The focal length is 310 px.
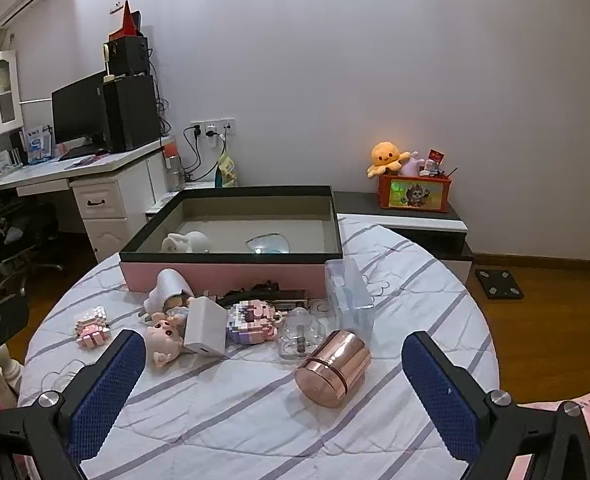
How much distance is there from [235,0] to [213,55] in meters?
0.325

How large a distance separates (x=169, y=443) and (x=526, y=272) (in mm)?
2063

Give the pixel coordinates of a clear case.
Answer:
(348, 297)

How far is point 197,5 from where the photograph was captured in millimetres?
1192

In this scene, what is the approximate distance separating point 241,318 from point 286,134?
132.4cm

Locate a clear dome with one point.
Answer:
[268,244]

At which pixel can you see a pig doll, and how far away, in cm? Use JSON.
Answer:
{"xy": [164, 339], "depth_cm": 26.0}

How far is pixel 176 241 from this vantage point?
14.80 inches

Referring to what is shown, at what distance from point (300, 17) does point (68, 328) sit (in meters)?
1.512

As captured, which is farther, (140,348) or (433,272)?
(433,272)

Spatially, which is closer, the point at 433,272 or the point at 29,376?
the point at 29,376

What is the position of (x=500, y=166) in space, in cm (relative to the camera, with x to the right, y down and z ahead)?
(112.3, -39.8, 136.5)

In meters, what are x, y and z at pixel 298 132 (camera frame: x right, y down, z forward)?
(0.024, -0.533, 1.474)

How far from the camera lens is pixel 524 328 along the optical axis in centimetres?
113.7

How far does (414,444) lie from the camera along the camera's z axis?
18.5 centimetres

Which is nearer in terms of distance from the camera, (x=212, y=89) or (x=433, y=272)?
(x=433, y=272)

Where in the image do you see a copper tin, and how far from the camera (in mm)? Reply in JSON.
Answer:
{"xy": [333, 369], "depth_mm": 224}

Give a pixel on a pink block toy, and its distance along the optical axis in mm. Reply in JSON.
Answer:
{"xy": [92, 327], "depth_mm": 278}

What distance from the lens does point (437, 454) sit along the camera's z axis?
17.3 cm

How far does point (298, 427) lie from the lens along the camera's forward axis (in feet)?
0.688

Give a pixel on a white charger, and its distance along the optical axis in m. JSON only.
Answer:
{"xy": [206, 327], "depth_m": 0.269}

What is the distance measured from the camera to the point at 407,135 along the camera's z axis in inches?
54.92

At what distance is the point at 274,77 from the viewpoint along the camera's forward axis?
4.442ft
